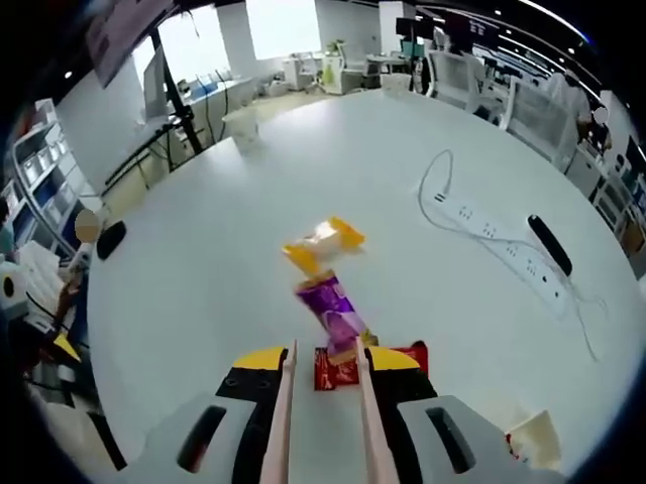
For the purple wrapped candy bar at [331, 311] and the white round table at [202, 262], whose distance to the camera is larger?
The white round table

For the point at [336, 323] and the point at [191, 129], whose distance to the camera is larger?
The point at [191, 129]

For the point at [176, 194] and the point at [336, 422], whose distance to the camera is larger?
The point at [176, 194]

